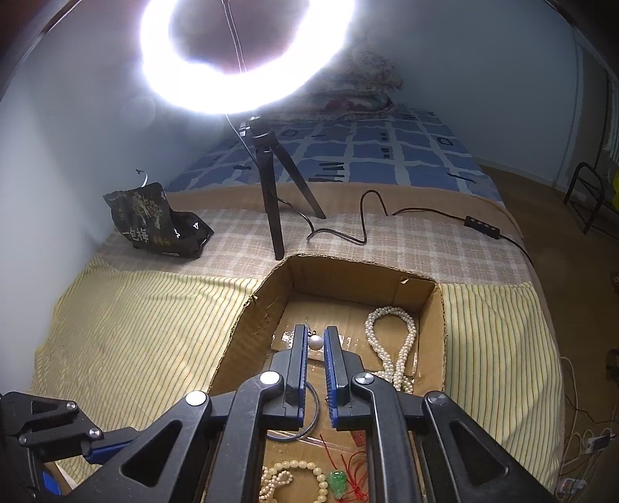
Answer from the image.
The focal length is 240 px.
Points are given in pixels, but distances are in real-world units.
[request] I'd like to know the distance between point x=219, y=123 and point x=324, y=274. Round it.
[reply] 1.01 m.
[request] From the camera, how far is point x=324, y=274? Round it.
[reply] 0.26 m.
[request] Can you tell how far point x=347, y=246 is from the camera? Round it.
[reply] 0.35 m.
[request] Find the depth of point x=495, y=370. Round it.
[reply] 0.19 m.
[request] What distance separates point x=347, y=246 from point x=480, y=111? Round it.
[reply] 1.50 m.
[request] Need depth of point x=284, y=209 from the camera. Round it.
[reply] 0.43 m.
